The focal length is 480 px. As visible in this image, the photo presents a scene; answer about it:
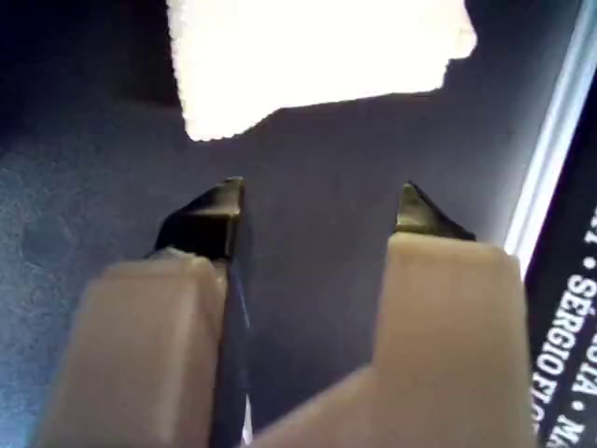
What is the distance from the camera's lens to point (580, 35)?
442 millimetres

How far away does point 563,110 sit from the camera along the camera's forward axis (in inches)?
18.37
